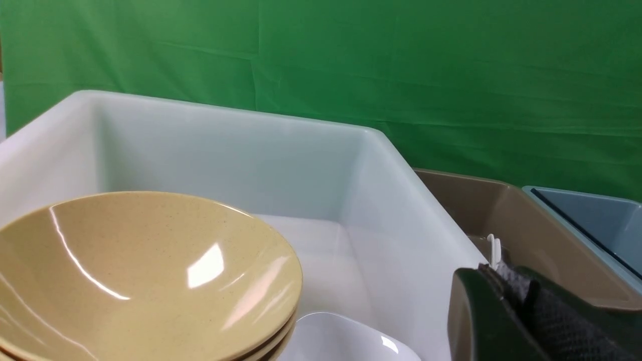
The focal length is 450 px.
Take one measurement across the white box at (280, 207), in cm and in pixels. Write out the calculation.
Real span ≈ 43.3 cm
Opposite edges: (25, 126), (470, 267)
Span in pixels = √((470 - 25)² + (267 - 126)²) = 467 px
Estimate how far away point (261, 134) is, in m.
0.616
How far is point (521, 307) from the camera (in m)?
0.099
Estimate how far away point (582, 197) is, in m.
0.739
